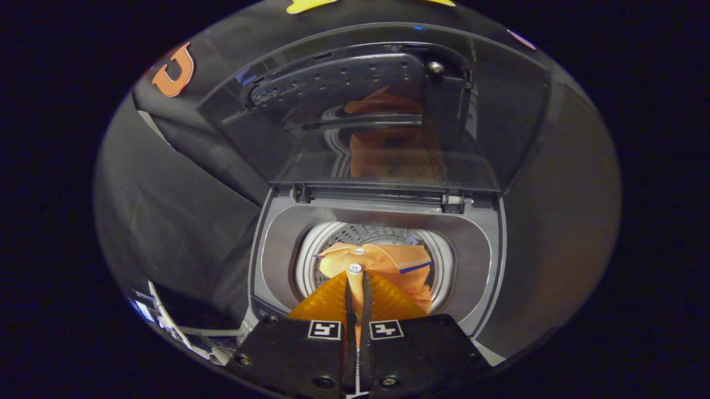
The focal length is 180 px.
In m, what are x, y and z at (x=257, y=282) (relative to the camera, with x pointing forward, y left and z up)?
(0.212, 0.158, -0.143)

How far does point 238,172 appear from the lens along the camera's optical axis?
72.3 cm

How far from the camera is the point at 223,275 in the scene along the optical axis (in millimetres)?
819

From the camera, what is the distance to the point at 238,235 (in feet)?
2.970

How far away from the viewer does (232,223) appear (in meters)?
0.835

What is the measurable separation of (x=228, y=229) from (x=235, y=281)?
0.480 m

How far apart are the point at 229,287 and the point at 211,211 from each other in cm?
66.3

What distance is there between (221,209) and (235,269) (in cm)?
53.8

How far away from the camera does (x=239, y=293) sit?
0.869 meters

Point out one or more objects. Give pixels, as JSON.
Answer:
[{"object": "top-loading washing machine", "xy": [277, 249]}, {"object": "orange garment", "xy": [388, 263]}]

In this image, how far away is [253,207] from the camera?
36.27 inches

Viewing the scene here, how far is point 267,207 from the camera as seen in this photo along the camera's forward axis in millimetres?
268

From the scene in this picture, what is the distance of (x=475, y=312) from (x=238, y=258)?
4.250 feet

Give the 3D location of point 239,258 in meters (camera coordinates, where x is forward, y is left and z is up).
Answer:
(0.958, 0.823, -0.448)

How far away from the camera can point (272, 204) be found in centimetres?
27.4
